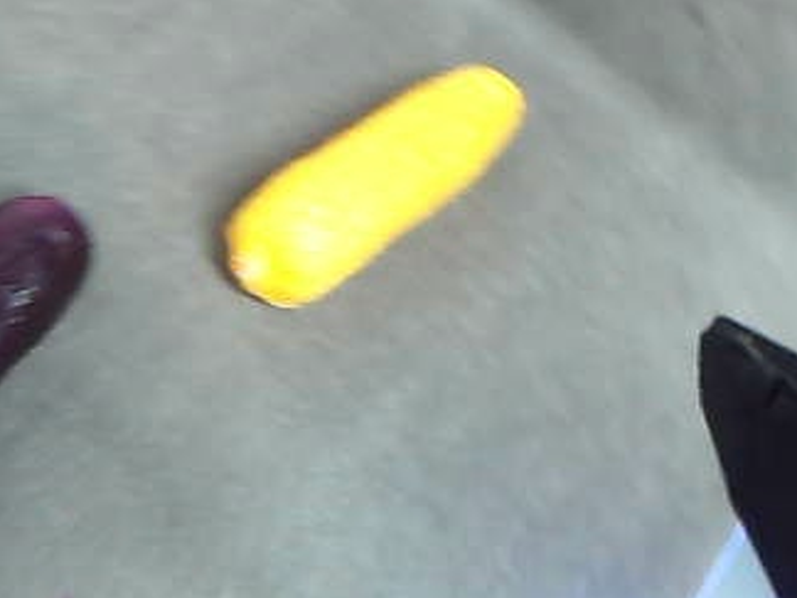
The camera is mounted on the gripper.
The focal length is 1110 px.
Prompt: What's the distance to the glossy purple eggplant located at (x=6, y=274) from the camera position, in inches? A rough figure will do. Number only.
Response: 13

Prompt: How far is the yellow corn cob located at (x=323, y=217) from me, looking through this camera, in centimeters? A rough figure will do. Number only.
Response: 36

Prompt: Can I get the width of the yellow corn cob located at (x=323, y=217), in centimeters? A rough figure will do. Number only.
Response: 4

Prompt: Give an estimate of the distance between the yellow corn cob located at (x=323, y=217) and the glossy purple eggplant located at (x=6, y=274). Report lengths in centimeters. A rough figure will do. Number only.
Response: 10

